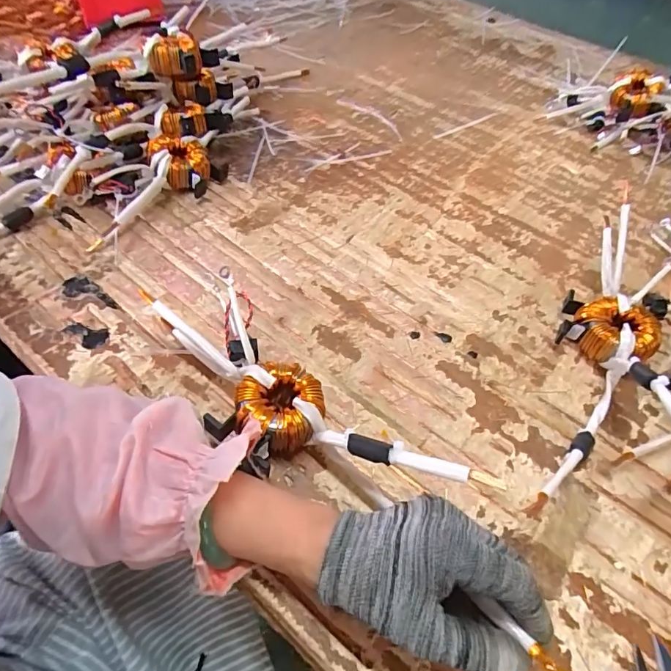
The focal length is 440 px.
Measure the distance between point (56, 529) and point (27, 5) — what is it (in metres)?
0.991

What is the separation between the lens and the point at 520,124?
0.693 m

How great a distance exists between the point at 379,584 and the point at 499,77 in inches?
33.69

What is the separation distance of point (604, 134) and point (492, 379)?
0.522 meters

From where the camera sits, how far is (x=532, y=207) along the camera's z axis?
1.892 ft

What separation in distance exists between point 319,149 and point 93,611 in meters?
0.584

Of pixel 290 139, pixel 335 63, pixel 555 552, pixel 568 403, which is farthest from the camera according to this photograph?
pixel 335 63

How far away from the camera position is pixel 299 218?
1.728ft

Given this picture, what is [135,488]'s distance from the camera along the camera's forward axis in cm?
25.9

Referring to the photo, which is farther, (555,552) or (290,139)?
(290,139)

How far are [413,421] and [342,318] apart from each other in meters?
0.125

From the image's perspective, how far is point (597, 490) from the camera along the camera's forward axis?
356 millimetres

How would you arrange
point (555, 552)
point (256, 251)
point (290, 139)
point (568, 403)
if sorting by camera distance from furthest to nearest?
point (290, 139)
point (256, 251)
point (568, 403)
point (555, 552)

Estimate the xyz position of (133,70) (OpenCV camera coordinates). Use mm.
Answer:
(-246, -324, 536)

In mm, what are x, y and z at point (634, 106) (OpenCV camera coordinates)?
(439, -335, 643)

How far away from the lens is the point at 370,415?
0.379 m

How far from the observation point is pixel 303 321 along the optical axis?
434 mm

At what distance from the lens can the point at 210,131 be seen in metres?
0.559

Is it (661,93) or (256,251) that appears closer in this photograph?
(256,251)

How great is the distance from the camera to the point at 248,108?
64.1cm

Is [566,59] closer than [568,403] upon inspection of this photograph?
No

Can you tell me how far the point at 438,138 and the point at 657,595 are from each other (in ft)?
1.936

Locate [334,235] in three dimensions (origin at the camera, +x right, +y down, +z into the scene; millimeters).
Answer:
(-2, -118, 514)
